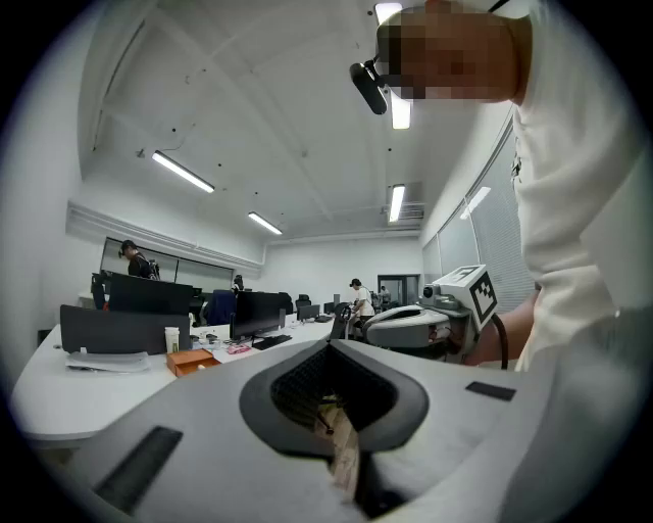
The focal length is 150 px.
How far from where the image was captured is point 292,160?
93.10 inches

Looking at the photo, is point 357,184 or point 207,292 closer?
point 357,184

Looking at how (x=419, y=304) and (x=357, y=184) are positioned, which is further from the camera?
(x=357, y=184)

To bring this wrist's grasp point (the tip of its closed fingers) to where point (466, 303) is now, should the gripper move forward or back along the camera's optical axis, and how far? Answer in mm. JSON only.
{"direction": "forward", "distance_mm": 34}

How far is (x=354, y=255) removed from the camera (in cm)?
428.9

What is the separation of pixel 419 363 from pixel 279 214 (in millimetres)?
4717

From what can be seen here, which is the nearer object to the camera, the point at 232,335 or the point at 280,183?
the point at 232,335

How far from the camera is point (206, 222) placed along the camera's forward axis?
3405mm

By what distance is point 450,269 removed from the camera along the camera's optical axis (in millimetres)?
2013

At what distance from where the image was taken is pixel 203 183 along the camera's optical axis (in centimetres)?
203.6

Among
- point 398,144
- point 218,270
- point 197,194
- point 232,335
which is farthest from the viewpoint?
point 218,270

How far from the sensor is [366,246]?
4.236m

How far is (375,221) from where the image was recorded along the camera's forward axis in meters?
4.246

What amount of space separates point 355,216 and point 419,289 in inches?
107.06

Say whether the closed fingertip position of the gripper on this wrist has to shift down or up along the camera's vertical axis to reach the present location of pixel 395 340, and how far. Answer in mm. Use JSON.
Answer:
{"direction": "down", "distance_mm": 46}

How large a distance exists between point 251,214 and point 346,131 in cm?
252.7

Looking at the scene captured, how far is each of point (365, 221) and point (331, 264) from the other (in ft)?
5.317

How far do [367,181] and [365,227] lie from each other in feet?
4.804

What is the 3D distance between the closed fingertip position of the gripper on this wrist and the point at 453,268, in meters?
2.628

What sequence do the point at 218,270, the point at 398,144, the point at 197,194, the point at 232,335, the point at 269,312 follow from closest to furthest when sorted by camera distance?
the point at 232,335 < the point at 269,312 < the point at 398,144 < the point at 197,194 < the point at 218,270

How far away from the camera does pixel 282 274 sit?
485.0cm

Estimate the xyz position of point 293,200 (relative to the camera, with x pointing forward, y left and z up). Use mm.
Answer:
(3756, 849, 1539)

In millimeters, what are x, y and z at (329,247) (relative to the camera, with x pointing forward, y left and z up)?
(4565, -81, 381)

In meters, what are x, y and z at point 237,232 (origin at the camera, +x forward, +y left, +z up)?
(4.326, 2.756, 0.868)

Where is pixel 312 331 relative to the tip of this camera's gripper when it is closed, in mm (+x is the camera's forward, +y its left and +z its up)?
(1708, 178, -839)

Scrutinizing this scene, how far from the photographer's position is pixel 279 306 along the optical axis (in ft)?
5.344

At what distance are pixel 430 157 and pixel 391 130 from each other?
1033 millimetres
